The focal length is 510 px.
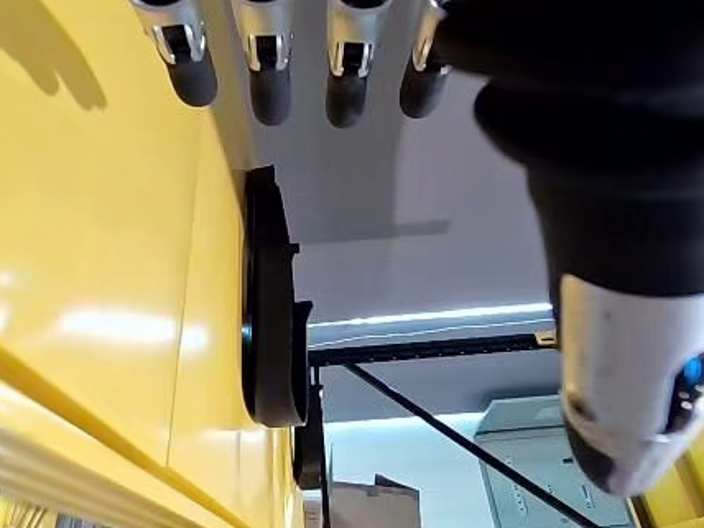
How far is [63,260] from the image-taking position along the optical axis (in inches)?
5.61

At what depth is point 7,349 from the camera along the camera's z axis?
0.11 m

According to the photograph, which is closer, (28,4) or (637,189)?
(637,189)

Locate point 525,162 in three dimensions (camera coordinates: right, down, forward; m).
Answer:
(0.021, -0.012, 0.064)

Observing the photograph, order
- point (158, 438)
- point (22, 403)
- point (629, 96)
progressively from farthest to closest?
point (158, 438)
point (22, 403)
point (629, 96)

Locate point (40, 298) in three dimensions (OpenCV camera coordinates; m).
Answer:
(-0.082, 0.009, 0.129)

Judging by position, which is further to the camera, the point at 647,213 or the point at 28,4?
the point at 28,4

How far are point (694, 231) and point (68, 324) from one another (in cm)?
14.7

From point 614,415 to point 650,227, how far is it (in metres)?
0.04

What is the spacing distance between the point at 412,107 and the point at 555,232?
10.6cm

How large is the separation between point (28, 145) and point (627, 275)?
5.55 inches

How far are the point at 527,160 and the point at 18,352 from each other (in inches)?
4.74

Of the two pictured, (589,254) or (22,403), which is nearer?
(589,254)

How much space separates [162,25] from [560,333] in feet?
0.36

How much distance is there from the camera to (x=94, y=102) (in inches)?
6.82

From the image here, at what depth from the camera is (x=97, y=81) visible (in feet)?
0.59

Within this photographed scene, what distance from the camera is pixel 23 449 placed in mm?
126

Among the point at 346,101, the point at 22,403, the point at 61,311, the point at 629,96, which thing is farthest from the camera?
the point at 346,101

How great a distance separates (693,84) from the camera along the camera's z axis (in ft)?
0.17

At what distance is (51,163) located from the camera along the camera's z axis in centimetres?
14.2

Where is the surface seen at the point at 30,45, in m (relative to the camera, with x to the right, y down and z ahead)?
(-0.090, -0.062, 0.137)

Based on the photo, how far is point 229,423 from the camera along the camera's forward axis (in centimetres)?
33.8

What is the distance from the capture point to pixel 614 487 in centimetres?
9.7
